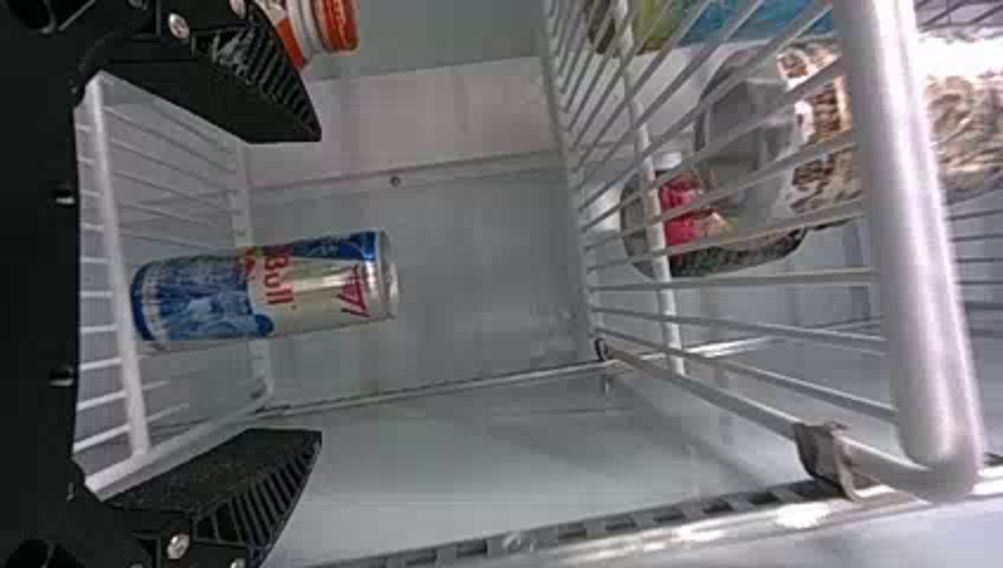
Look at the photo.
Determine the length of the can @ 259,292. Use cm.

13.5 centimeters

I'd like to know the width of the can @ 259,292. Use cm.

5.0 centimeters

